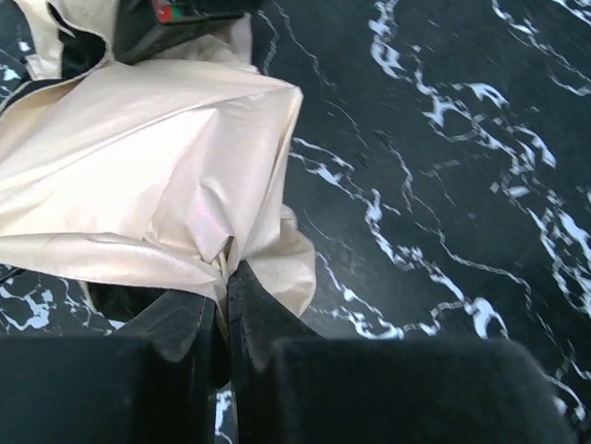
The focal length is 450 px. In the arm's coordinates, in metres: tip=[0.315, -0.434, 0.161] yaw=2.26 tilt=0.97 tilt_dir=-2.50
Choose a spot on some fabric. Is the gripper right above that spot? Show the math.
Fabric: pixel (120, 189)
Spot straight below the gripper: (210, 249)
Error right in the picture ≈ -0.035 m
Error up in the picture ≈ 0.022 m
Picture right, in the arm's axes = (cos(yaw), sin(yaw)) = (cos(2.26), sin(2.26)) = (-0.636, 0.772)
Picture up, in the arm's axes = (-sin(yaw), cos(yaw)) = (-0.772, -0.636)
Move = error right · picture right + error up · picture up = -0.035 · (-0.636, 0.772) + 0.022 · (-0.772, -0.636) = (0.005, -0.041) m
Target = tip + move = (0.315, -0.434) + (0.005, -0.041) = (0.320, -0.475) m
Length of the move = √(0.005² + (-0.041)²) = 0.041 m
Lined up (within 0.02 m)? 0.041 ≥ 0.02, so no
